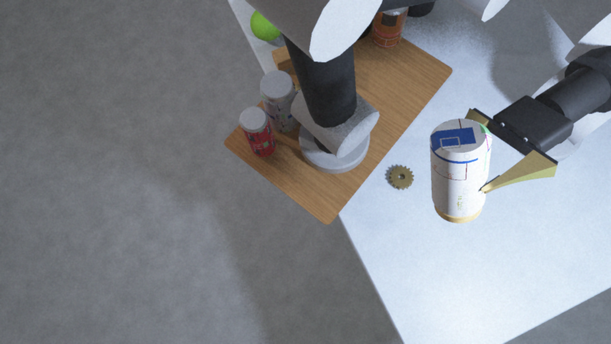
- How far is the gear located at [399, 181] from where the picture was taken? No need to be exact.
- Roughly 88 cm from the viewpoint.
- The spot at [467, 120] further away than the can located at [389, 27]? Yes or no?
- no
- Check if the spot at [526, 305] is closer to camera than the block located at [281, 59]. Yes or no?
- yes
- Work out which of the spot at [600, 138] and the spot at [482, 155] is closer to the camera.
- The closer one is the spot at [482, 155].
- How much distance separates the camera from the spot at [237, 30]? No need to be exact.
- I'd estimate 187 cm.
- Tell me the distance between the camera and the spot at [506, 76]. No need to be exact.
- I'd say 96 cm.
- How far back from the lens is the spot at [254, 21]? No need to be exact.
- Its depth is about 97 cm.
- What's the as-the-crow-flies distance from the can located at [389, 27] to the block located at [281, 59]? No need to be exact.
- ~23 cm
